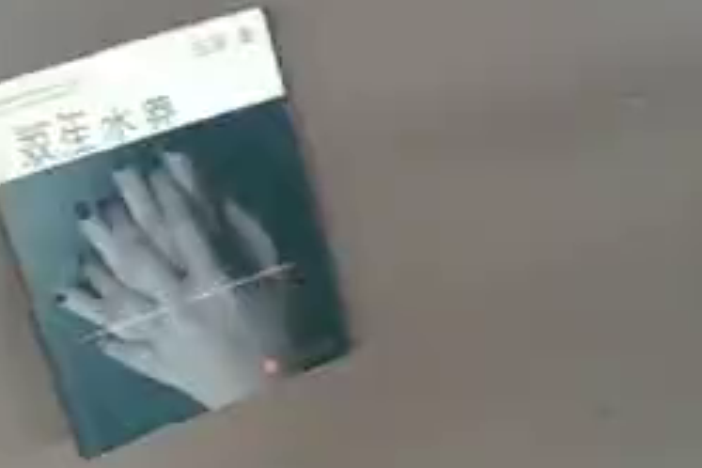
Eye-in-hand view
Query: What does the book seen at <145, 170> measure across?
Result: 163 mm
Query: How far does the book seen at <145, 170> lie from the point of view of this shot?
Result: 588 mm
